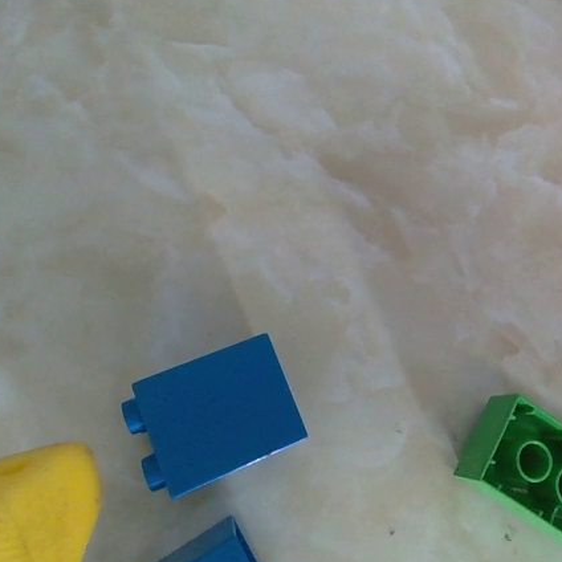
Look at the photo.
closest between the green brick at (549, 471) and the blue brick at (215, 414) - The blue brick
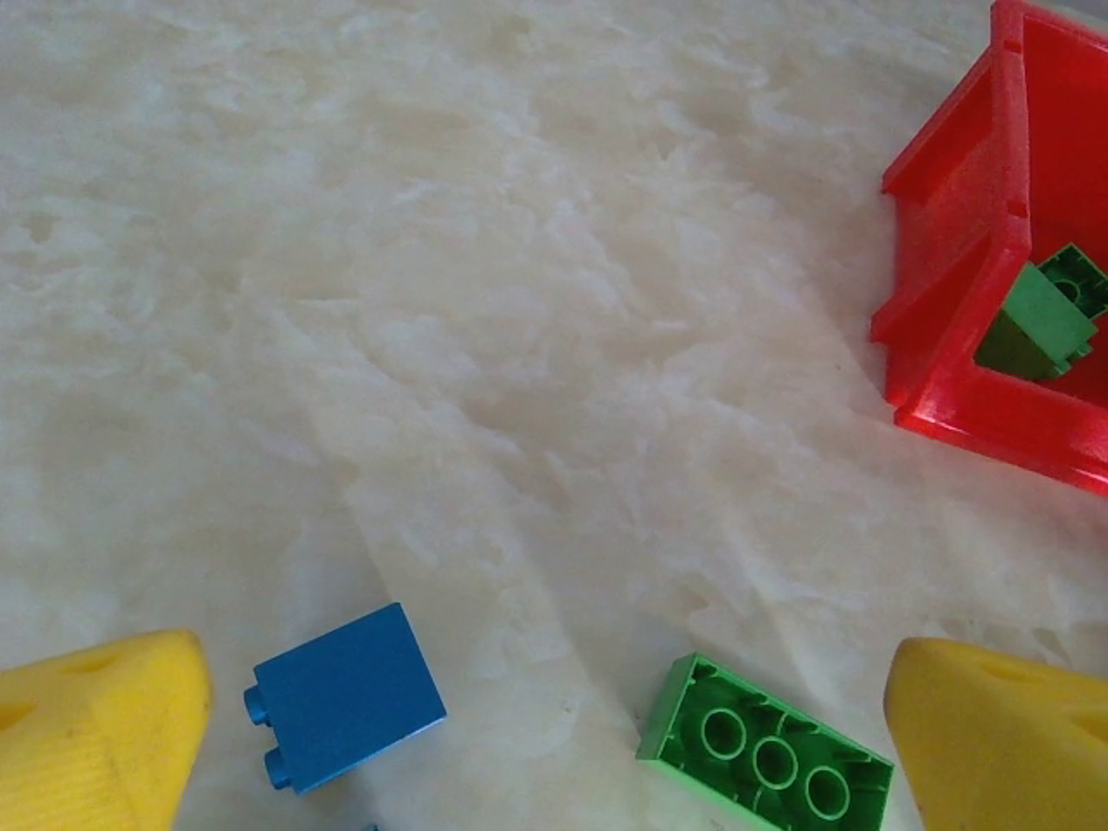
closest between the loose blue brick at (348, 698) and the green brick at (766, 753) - The loose blue brick
